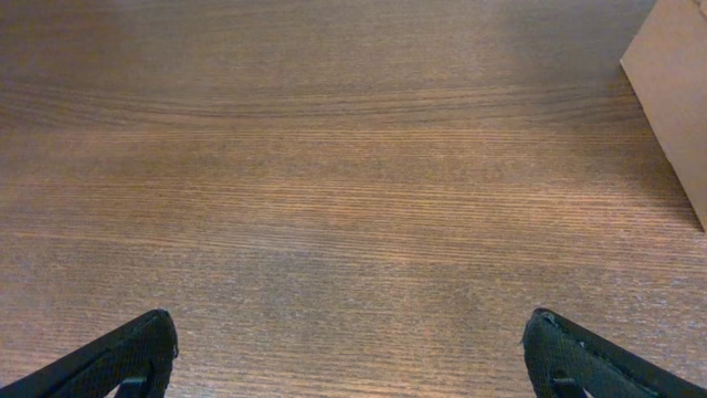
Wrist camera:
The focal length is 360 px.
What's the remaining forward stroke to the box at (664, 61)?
Approximately 15.0 cm

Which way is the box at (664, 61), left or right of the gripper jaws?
Right

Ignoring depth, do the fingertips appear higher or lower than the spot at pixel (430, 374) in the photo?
Higher

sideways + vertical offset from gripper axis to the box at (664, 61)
Right by 18.0 cm; up by 5.4 cm

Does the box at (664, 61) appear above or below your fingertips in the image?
Above

